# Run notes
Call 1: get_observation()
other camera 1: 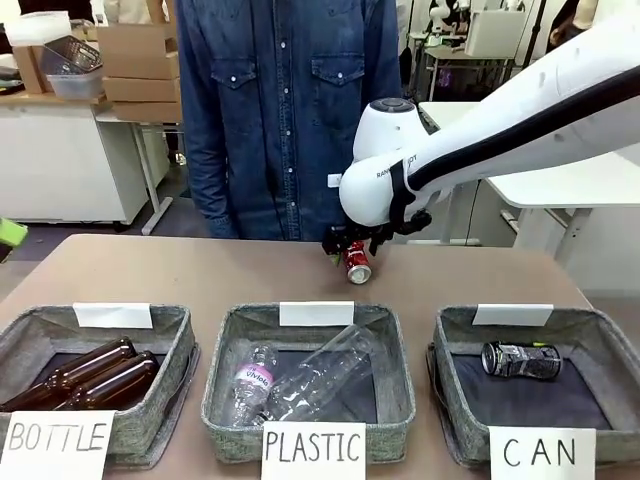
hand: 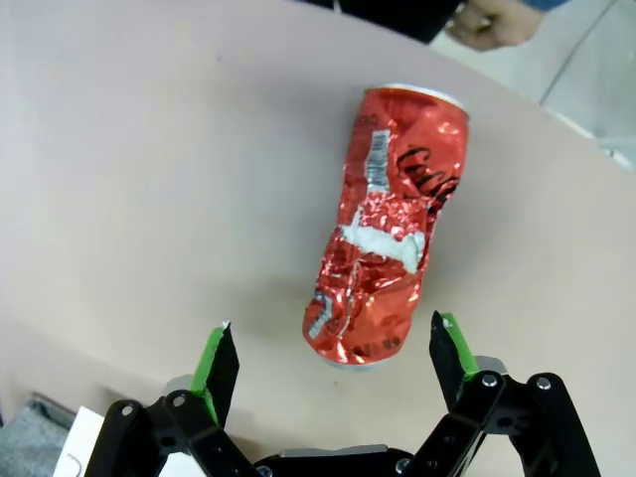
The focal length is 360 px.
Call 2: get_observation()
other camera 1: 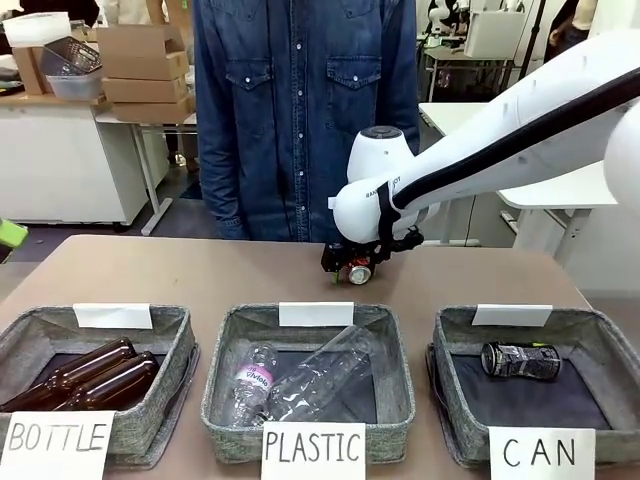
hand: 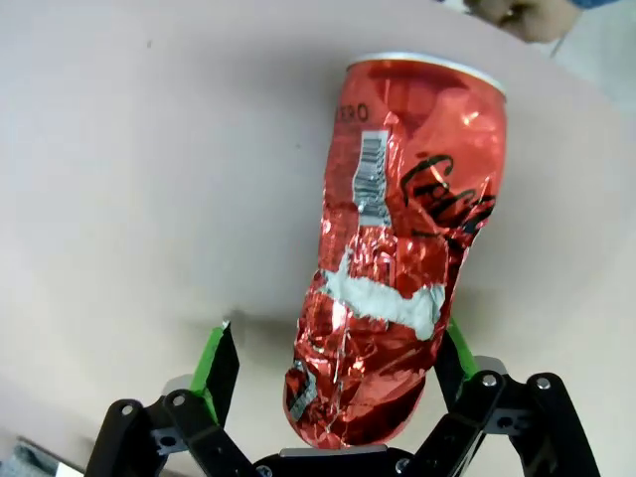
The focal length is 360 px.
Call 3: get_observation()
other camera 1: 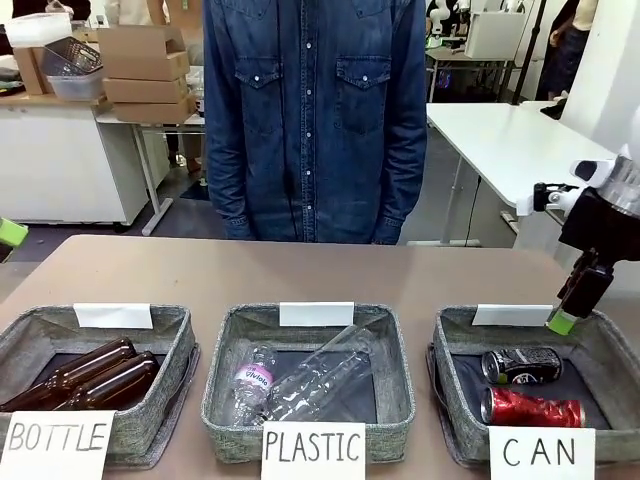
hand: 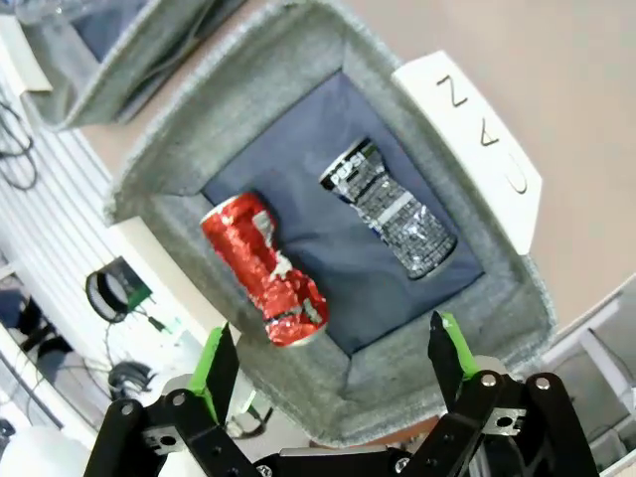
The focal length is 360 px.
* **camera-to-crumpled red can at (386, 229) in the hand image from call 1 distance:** 11.1 centimeters
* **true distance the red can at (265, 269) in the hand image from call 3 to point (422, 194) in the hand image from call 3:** 12.7 centimeters
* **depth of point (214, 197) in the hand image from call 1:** 16.1 centimeters
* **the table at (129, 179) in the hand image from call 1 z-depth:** 16.6 centimeters
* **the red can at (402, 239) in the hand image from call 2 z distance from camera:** 9.4 centimeters
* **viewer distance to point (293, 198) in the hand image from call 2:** 12.4 centimeters
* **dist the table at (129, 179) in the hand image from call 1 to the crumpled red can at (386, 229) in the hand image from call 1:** 13.1 centimeters
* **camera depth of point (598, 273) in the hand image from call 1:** 13.4 centimeters
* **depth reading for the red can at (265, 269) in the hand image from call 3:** 26.7 centimeters
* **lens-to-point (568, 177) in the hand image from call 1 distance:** 13.1 centimeters
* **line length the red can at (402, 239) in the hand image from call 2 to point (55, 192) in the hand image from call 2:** 13.7 centimeters
